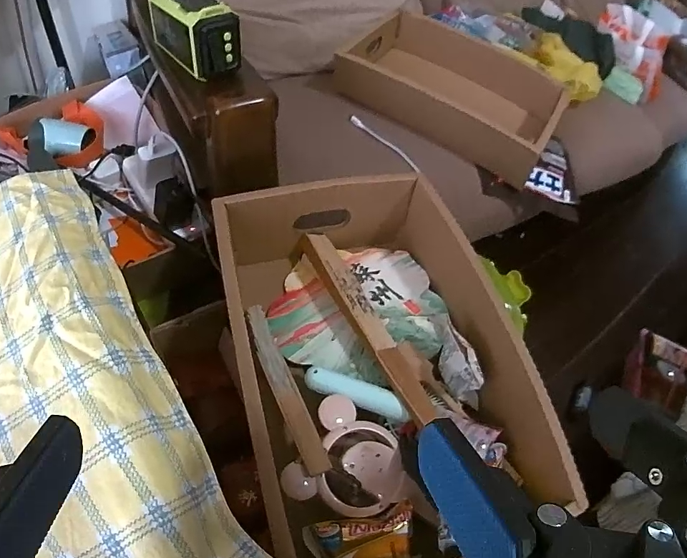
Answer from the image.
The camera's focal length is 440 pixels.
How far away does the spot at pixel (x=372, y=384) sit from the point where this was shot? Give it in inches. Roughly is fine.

Approx. 16 in

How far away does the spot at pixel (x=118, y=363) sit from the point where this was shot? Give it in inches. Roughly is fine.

Approx. 9 in

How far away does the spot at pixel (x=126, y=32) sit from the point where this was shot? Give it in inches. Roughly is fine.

Approx. 30 in

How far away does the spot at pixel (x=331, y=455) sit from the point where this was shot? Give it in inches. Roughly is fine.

Approx. 14 in

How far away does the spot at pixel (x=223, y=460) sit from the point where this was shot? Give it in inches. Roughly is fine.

Approx. 18 in

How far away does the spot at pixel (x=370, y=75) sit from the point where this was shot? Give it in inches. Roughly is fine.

Approx. 26 in

